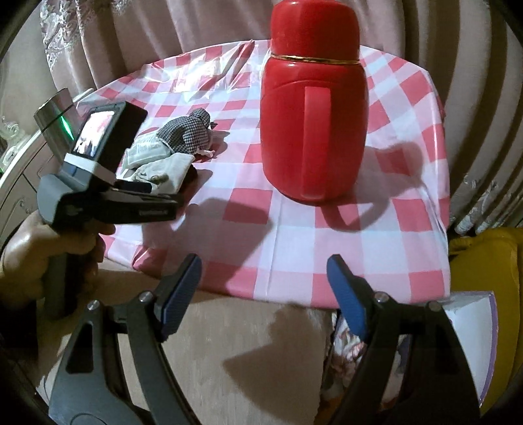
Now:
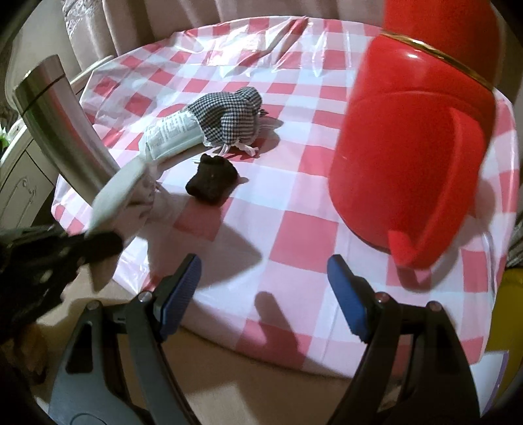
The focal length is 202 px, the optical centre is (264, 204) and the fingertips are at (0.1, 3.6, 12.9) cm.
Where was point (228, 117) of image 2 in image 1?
[187, 133]
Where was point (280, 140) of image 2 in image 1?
[231, 143]
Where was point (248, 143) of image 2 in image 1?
[206, 148]
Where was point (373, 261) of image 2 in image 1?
[302, 212]
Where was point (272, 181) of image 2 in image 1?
[224, 171]
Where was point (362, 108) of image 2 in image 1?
[263, 104]
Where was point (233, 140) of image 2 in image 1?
[195, 148]
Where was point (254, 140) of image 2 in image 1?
[210, 145]
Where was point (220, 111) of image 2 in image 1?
[181, 131]
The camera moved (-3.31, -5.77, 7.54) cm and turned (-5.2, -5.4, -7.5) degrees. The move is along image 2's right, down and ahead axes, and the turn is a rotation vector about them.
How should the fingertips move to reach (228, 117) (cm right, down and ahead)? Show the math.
Same point in image 1: (187, 133)
Lens distortion: too large to triangulate
Depth by eye ≈ 22.8 cm
Right of the camera ≈ -4.3 cm
Down from the camera ≈ -10.7 cm
From the fingertips = (right, down, depth) − fingertips = (-4.3, -10.7, 22.8) − (0.1, 3.6, 12.9) = (-4.4, -14.3, 9.9) cm
Would closing now pinch that exact spot? no
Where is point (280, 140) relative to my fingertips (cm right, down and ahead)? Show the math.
Same point in image 1: (231, 143)
Lens distortion: too large to triangulate
Depth by eye ≈ 27.3 cm
Right of the camera ≈ 2.3 cm
Down from the camera ≈ -9.0 cm
From the fingertips = (right, down, depth) − fingertips = (2.3, -9.0, 27.3) − (0.1, 3.6, 12.9) = (2.2, -12.6, 14.4) cm
Would closing now pinch that exact spot? no
